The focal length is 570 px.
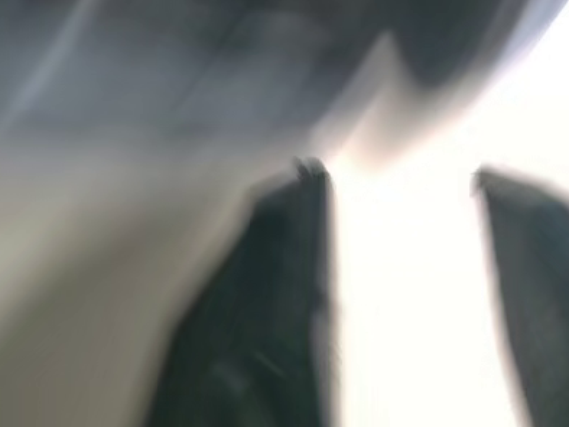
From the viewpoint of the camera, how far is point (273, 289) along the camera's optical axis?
0.217 ft

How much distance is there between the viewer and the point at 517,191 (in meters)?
0.080

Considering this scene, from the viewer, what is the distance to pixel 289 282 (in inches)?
2.63

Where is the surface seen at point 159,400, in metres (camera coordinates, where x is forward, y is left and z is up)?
(0.061, 0.013, -0.019)

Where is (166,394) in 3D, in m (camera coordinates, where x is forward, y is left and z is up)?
(0.061, 0.012, -0.018)

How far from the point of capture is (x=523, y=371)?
2.81 inches

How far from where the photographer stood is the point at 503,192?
81mm

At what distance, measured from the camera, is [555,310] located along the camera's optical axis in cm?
6.6

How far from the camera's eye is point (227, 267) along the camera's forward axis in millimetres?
70

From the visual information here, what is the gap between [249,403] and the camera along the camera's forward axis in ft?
0.203

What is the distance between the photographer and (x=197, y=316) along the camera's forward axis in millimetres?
66
